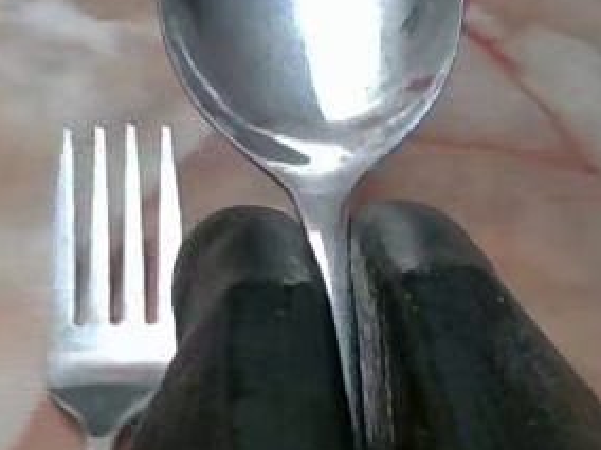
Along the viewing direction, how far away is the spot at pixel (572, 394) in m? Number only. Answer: 0.068
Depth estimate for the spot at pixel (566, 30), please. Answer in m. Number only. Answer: 0.205
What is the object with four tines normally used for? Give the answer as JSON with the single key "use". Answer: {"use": "picking up and eating food"}
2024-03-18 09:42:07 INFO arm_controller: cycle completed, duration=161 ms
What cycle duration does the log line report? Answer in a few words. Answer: 161 ms
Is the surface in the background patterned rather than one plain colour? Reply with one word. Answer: Yes
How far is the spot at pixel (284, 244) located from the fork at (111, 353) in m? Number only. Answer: 0.060
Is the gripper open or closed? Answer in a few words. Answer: Closed, or nearly closed
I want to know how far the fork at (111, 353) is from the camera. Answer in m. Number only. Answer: 0.137
